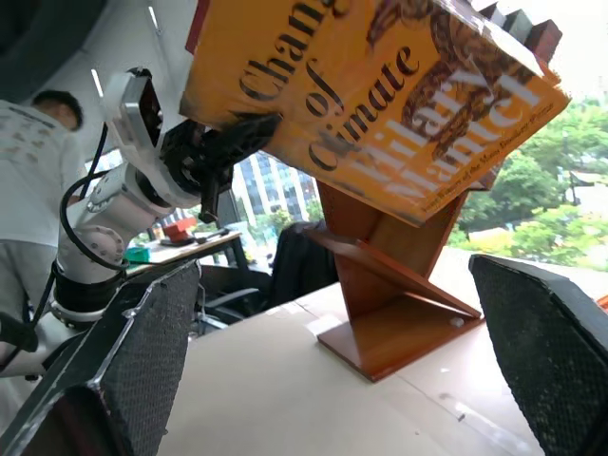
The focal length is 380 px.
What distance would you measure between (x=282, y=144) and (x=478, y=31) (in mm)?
151

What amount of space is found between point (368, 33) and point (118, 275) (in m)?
0.33

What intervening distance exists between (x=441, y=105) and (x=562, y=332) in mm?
237

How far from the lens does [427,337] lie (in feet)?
1.67

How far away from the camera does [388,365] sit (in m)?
0.47

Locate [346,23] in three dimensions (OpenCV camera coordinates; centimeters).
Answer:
(3.0, -12.9, 23.2)

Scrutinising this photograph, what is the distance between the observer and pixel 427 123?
28.2 centimetres

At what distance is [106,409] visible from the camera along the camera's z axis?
2.25 inches

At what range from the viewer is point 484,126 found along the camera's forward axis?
0.28 m

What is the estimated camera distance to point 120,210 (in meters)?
0.33

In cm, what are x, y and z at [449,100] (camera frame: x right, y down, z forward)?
(10.8, -9.2, 26.6)

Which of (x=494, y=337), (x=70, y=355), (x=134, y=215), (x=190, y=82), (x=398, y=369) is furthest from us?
(x=398, y=369)

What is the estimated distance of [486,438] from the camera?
33.5 centimetres

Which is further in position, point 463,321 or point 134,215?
point 463,321

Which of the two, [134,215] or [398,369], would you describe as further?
[398,369]

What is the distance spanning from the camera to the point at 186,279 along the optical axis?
0.09 metres

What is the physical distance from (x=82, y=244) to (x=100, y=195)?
4.8 centimetres

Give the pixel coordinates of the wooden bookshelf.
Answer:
[399, 275]

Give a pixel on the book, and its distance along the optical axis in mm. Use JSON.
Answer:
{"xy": [380, 105], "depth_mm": 274}
